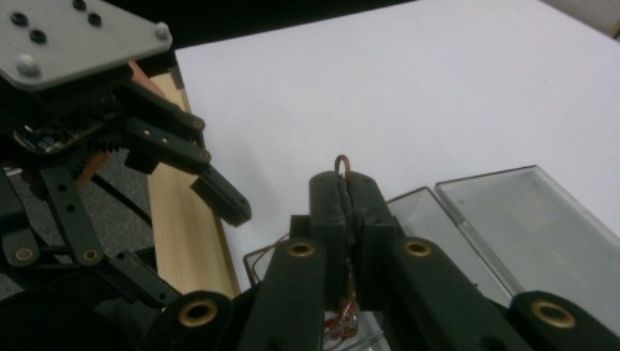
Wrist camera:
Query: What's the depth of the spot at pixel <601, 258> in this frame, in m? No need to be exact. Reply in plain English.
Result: From where the picture was taken, the spot at pixel <601, 258> is about 0.22 m away.
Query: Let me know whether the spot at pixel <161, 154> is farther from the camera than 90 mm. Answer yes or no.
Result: yes
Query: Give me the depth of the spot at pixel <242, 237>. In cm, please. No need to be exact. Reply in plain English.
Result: The spot at pixel <242, 237> has a depth from the camera of 23 cm.
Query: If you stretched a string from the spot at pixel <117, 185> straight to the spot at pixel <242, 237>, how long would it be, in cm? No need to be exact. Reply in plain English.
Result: From the spot at pixel <117, 185> to the spot at pixel <242, 237> it is 96 cm.
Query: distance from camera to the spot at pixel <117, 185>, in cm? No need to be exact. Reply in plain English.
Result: From the lens, the spot at pixel <117, 185> is about 101 cm away.
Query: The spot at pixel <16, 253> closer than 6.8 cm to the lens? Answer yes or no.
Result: no
